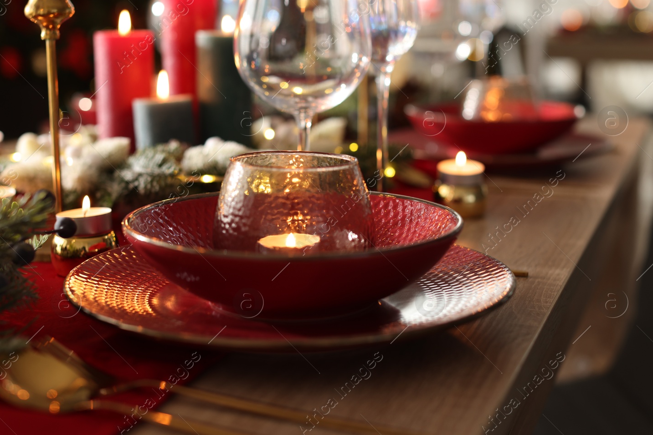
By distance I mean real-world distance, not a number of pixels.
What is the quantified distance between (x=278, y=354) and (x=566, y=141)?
0.83 metres

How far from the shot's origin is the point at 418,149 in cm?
104

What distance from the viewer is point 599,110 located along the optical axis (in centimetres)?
496

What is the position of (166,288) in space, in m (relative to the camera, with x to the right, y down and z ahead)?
(-0.10, 0.05, 0.46)

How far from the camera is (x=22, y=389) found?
1.12 feet

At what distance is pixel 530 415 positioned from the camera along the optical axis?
448mm

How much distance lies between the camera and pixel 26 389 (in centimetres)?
34

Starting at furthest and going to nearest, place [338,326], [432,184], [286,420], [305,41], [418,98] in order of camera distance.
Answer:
1. [418,98]
2. [432,184]
3. [305,41]
4. [338,326]
5. [286,420]

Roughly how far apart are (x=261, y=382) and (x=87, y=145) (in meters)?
0.45

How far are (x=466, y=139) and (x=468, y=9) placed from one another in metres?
0.39

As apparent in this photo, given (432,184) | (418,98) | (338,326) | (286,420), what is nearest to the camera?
(286,420)

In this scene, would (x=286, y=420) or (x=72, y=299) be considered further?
(x=72, y=299)

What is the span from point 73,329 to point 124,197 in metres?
0.25

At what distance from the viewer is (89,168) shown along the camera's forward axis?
0.68 metres

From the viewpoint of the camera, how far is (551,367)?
504mm

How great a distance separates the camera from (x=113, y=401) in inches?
13.8

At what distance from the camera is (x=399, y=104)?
1299mm

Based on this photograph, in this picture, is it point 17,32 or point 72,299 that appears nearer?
point 72,299

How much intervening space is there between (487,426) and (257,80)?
0.42m

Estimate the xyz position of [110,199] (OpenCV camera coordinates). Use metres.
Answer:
(-0.21, -0.02, 0.67)

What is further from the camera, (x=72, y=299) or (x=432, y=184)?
(x=432, y=184)

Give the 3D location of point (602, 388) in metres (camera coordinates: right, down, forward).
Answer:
(0.40, 0.25, 1.01)

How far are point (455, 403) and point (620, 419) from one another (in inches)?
27.6
